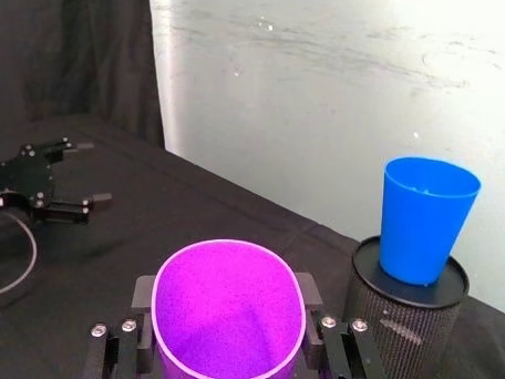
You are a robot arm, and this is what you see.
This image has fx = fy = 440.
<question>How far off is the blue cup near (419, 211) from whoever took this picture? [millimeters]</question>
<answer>Close to 294 mm.</answer>
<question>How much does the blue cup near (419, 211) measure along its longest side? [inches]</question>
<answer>Around 3.8 in long.</answer>
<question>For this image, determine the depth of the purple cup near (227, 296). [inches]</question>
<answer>Its depth is about 6.6 in.</answer>
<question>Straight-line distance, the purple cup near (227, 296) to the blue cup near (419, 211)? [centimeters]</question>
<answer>It's about 19.0 cm.</answer>
